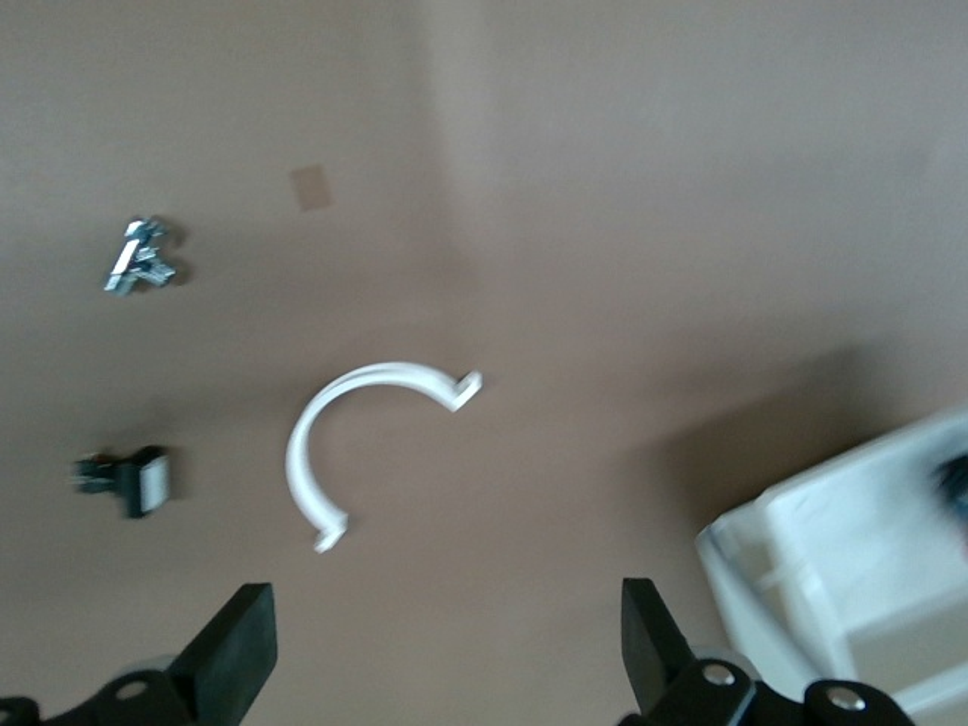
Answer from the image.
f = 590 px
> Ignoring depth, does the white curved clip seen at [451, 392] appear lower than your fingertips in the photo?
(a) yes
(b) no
(b) no
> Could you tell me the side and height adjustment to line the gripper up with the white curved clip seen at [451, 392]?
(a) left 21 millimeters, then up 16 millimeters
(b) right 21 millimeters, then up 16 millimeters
(a) left 21 millimeters, then up 16 millimeters
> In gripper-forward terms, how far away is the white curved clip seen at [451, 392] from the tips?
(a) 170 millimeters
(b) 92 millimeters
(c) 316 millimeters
(c) 316 millimeters
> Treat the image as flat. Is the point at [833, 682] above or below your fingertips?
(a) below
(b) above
(a) below
